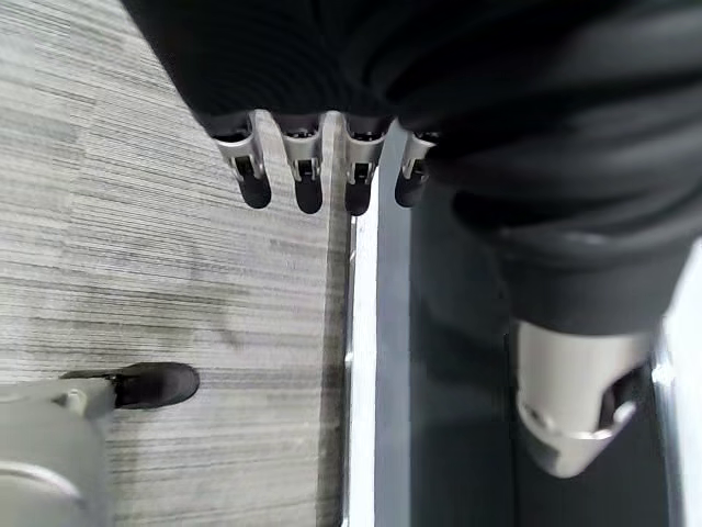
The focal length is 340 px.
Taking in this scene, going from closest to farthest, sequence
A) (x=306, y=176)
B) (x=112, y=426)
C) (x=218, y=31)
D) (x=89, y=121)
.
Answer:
(x=218, y=31) < (x=306, y=176) < (x=112, y=426) < (x=89, y=121)

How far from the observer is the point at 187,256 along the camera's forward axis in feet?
1.922

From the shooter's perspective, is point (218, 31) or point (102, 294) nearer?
point (218, 31)

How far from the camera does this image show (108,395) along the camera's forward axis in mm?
397

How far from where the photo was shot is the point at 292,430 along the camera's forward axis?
2.030 feet

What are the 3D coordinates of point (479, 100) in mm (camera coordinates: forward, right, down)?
(50, 17, -26)

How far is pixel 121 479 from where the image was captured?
504 mm

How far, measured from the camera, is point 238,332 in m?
0.602

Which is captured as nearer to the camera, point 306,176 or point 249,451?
point 306,176

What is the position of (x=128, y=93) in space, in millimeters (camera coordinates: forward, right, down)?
(584, -392, -322)

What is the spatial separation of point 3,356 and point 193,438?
0.282m

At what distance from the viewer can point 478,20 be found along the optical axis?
1.76 inches

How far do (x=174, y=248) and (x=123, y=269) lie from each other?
0.264 feet

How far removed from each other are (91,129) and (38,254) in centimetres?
21.6

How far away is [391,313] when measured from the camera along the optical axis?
0.566 metres

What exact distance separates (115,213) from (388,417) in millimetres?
543

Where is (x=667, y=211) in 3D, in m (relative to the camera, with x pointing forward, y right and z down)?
(0.043, 0.039, -0.009)

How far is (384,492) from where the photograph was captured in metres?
0.517

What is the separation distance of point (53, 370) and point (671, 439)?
27.48 inches

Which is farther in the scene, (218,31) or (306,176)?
(306,176)

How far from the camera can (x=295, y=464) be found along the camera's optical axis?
2.012 feet

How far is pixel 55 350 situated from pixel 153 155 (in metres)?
0.340

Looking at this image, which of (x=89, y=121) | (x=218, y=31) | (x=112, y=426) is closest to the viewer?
(x=218, y=31)
